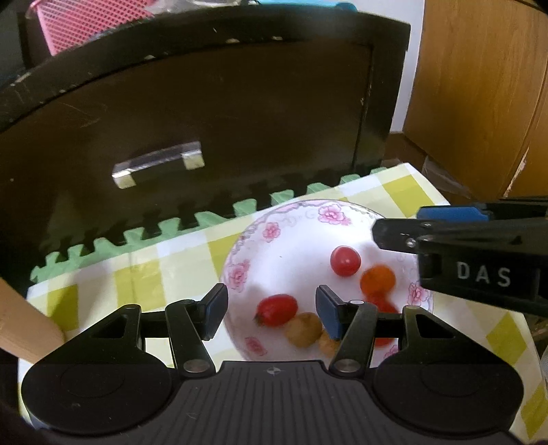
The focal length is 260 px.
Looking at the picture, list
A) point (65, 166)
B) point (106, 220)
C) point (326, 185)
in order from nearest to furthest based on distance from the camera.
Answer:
point (65, 166) → point (106, 220) → point (326, 185)

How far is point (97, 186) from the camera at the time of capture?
0.734 feet

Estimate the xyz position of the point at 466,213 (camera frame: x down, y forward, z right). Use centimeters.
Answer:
(-1.1, 12.8, 12.1)

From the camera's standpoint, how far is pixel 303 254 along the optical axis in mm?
250

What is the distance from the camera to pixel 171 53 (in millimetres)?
160

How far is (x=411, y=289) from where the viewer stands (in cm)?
20.8

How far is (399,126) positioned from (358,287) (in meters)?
0.803

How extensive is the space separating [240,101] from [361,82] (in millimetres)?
131

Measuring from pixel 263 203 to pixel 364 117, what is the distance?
0.160m

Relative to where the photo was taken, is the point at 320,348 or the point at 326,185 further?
the point at 326,185

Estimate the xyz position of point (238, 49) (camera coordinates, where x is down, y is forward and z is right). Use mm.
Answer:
(-154, 177, -30)

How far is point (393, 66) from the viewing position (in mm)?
218

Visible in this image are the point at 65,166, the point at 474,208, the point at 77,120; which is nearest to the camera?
the point at 474,208

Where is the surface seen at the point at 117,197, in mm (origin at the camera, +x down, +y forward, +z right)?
(-37, 243, -171)

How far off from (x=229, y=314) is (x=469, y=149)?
2.448 ft

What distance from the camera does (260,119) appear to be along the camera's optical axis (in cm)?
23.6

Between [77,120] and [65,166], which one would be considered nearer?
[77,120]

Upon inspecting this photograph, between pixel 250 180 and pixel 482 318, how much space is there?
311 mm

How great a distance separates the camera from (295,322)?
7.38 inches

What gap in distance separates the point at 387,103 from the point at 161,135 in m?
0.252

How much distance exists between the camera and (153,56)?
156mm

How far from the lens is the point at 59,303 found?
0.214m

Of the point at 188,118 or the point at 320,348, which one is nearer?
the point at 320,348
